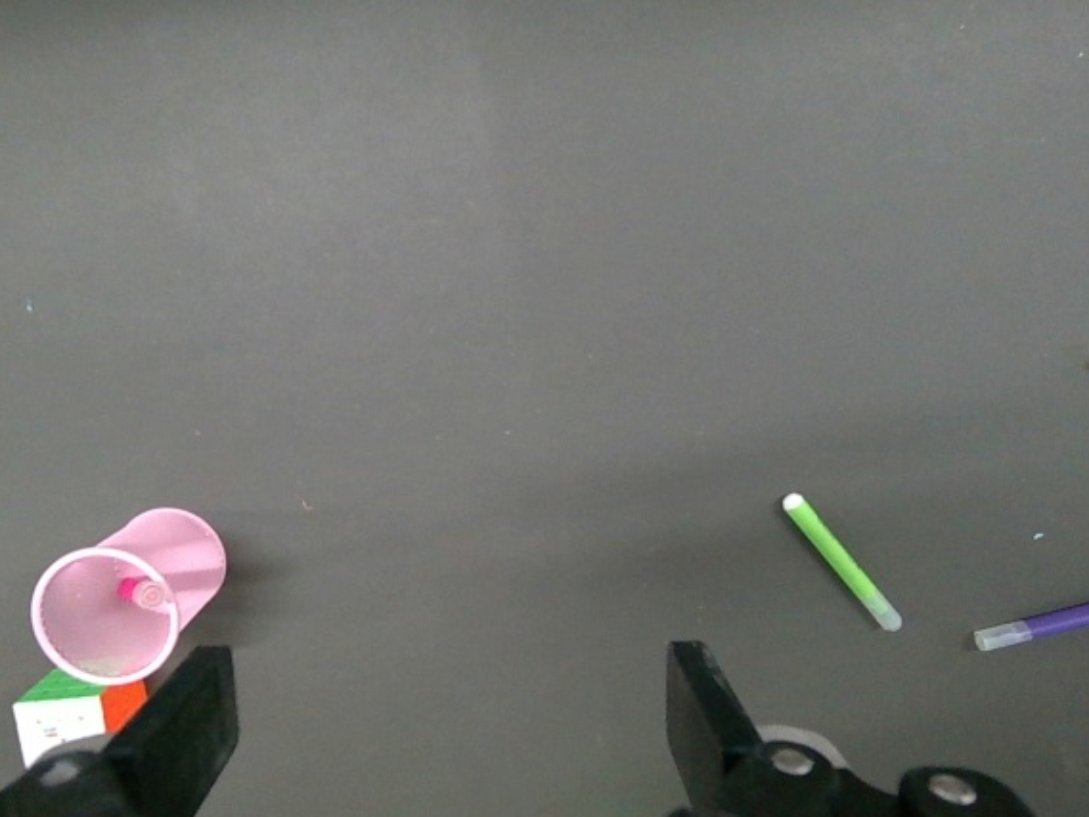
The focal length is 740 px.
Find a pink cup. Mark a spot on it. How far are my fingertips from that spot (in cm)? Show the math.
Where the fingertips would meet: pixel (453, 690), depth ≈ 16.4 cm
Pink cup: pixel (113, 603), depth ≈ 51.4 cm
Ahead = object depth − fingertip depth = 51.4 − 16.4 = 35.0 cm
Right of the fingertips ≈ -25.9 cm
Down from the fingertips ≈ 7.3 cm
Straight-line distance = √(ahead² + right² + down²) = √(35.0² + (-25.9)² + 7.3²) = 44.1 cm
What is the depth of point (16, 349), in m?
0.524
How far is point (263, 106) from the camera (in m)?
0.499
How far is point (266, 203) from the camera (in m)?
0.509
